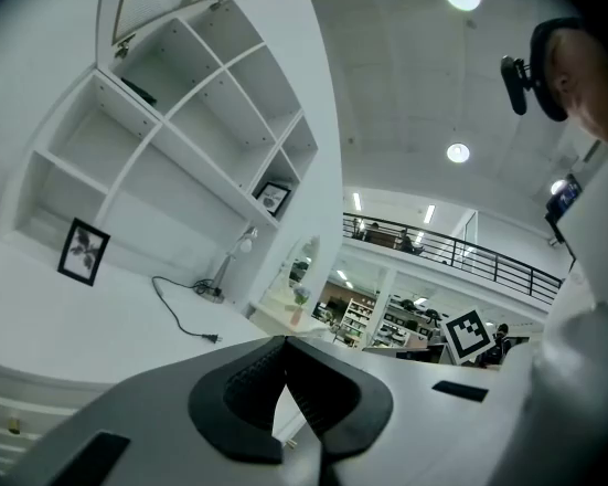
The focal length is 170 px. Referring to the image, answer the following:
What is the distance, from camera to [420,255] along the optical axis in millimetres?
3889

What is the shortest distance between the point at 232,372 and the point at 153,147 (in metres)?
0.824

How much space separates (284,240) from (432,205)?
506.6 cm

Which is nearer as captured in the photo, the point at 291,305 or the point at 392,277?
the point at 291,305

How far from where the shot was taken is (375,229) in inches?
183.19

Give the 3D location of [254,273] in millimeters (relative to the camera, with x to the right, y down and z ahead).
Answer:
(-259, 159, 836)

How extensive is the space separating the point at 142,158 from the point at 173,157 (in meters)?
0.127

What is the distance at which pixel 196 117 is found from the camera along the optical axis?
56.4 centimetres

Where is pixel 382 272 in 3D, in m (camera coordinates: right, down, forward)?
(2.015, 0.725, 4.095)

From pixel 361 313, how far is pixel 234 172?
4926 mm

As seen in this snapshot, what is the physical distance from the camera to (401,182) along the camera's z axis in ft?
14.780

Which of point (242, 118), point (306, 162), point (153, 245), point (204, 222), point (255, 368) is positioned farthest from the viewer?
point (306, 162)

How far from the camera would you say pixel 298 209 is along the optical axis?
1428 millimetres

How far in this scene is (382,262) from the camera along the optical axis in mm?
3925

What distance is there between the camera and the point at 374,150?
448.5cm

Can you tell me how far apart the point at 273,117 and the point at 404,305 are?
164.76 inches

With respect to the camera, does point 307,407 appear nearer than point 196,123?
Yes

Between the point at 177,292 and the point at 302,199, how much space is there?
1187 mm

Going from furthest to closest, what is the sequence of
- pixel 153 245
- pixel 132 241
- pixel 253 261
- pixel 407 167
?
pixel 407 167 → pixel 253 261 → pixel 153 245 → pixel 132 241

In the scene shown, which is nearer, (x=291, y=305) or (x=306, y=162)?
(x=306, y=162)

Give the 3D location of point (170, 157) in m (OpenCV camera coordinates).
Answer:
(-0.538, -0.369, 0.525)

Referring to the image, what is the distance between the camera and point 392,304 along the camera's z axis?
11.707ft

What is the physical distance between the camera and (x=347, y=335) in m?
4.343
